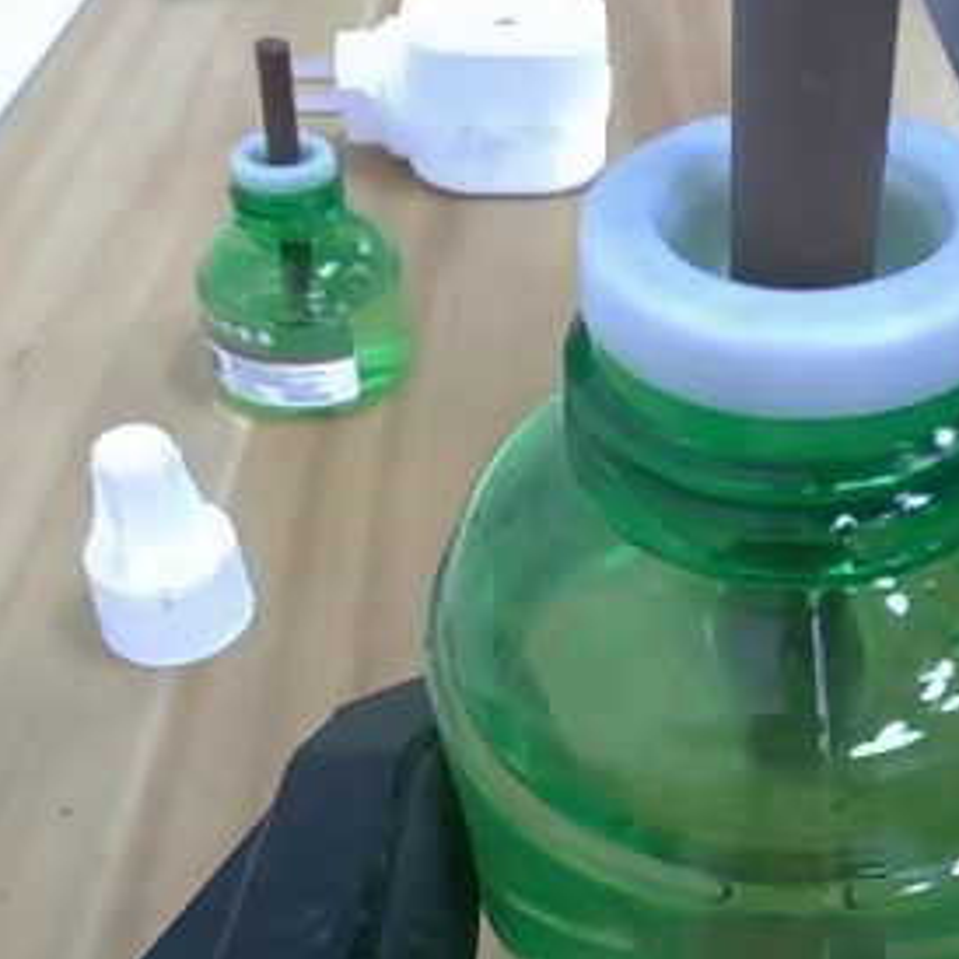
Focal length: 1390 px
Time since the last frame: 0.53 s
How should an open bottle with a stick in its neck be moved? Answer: Grip it gently around the body and keep it upright so that nothing spills.
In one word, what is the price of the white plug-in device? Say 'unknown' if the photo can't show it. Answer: Unknown
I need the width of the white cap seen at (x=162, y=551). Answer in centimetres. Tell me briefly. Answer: Approximately 2.5 cm.
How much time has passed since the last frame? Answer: 0.53 s have passed since the last frame.
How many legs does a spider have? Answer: A spider has eight legs.
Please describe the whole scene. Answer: Two green see-through bottles with dark sticks in their necks are in view, one of them very close to the camera beside a black gripper finger. Behind them, a white device with metal prongs lies on a surface with a wood grain. A white cone-shaped cap stands on the left.
